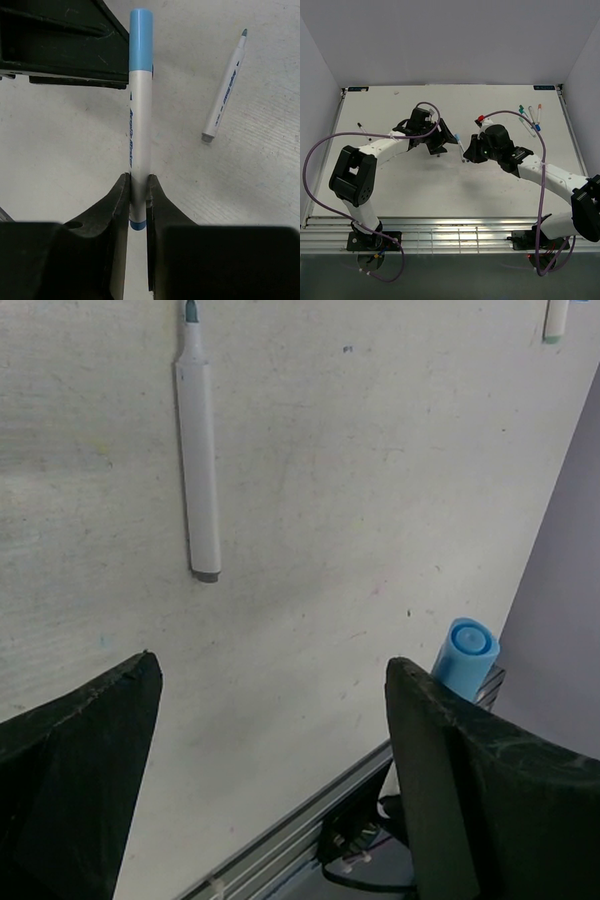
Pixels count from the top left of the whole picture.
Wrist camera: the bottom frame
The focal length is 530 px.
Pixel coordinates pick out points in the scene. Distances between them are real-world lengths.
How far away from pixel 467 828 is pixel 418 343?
0.929 feet

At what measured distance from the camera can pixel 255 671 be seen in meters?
0.31

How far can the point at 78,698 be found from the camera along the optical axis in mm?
106

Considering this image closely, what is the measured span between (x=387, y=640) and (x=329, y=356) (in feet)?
0.79

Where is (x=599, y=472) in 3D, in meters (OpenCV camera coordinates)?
(0.341, -0.145, 0.602)

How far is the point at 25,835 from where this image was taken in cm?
7.5

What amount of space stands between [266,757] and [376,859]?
0.40 m

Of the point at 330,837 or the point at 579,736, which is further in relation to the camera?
the point at 579,736

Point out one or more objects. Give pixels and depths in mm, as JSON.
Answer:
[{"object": "uncapped white pen", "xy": [197, 444], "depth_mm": 203}, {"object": "blue cap", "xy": [464, 657], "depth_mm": 121}]

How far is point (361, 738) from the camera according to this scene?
18.71 inches

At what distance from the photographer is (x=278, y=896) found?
1.607ft

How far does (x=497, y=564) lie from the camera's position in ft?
1.82

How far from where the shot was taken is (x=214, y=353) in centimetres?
20.2

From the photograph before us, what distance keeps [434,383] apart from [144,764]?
28.6 cm

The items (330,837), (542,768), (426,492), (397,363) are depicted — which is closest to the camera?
(542,768)

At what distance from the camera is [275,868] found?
461 mm

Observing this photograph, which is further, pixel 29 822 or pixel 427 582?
pixel 427 582

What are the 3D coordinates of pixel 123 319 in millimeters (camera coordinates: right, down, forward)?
(-58, -92, 171)
